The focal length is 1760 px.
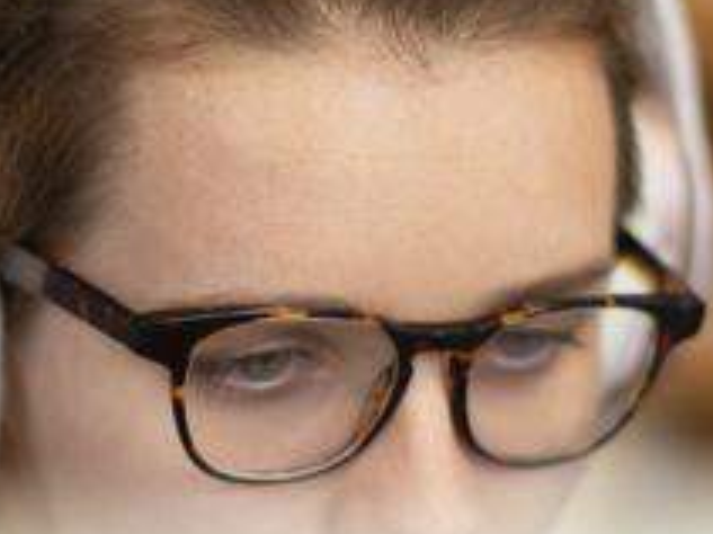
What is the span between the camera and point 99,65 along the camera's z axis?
0.34 meters

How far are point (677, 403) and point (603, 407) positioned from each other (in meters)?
1.59

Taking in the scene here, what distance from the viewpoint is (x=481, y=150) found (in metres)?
0.32

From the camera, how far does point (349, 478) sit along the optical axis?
1.04ft

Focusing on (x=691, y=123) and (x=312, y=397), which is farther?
(x=691, y=123)

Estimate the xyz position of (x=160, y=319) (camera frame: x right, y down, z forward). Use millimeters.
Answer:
(-35, 9, 316)

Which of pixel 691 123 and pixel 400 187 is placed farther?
pixel 691 123

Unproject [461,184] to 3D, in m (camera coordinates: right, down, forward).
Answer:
(0.02, -0.01, 0.32)

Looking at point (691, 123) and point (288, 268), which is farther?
point (691, 123)

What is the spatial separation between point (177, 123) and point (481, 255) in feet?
0.20

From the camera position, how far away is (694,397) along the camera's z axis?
1951mm

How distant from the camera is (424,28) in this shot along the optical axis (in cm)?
33

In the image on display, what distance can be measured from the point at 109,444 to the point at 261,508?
1.5 inches

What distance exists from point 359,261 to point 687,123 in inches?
4.4

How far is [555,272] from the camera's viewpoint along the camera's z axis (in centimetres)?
33

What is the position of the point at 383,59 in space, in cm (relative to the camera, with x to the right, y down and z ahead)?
(0, -4, 32)

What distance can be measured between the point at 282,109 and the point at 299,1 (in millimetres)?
26

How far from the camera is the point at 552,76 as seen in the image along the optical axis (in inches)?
13.4

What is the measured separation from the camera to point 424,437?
0.32 meters

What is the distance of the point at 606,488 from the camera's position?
5.17 feet

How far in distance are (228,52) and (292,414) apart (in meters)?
0.07
